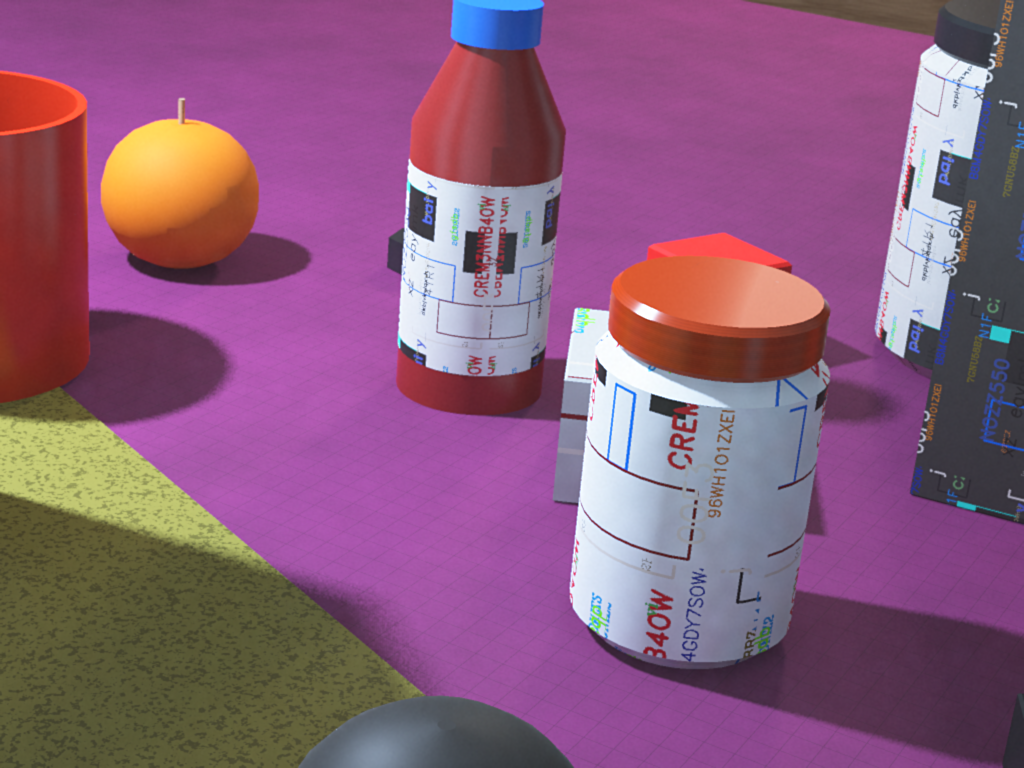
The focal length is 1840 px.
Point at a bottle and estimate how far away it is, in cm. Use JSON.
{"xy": [481, 218], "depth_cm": 61.2}
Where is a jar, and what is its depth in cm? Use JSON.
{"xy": [699, 459], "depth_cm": 46.6}
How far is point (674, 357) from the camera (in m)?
0.46
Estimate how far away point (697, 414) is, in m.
0.46
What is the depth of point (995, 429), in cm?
58.8
